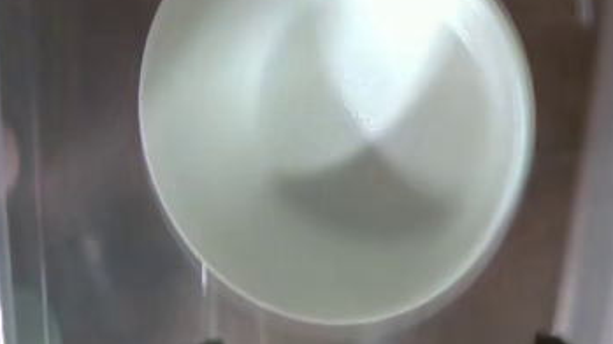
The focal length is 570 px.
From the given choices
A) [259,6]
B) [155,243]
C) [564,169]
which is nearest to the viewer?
[259,6]

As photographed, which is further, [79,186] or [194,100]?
[79,186]

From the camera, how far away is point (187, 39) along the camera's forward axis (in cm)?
17.8

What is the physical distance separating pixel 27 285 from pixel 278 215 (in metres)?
0.087

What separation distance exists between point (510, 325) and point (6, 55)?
0.199 metres

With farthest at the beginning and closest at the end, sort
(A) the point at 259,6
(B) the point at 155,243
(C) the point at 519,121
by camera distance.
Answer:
(B) the point at 155,243 → (A) the point at 259,6 → (C) the point at 519,121

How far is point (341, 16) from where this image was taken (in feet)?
0.582

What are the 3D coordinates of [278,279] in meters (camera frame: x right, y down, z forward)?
(-0.008, 0.035, 0.186)

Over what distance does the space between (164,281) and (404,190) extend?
154 millimetres

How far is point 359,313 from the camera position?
0.547ft

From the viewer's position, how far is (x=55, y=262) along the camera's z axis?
216 mm

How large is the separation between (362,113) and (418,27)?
41 mm

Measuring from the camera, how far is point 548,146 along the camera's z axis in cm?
20.1

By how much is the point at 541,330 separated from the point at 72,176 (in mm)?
184

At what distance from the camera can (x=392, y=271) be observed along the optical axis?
0.566ft

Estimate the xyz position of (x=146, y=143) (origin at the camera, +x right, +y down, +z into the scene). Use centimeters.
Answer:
(-5.1, -0.9, 18.9)

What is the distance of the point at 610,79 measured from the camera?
7.38 inches

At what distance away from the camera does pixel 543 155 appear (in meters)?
0.202

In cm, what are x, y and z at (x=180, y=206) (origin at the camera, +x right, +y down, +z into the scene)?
(-4.1, 1.1, 19.3)

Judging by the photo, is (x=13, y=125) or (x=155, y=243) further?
(x=155, y=243)

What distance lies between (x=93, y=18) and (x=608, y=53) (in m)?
0.177

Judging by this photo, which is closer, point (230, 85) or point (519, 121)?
point (519, 121)

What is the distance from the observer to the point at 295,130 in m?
0.210
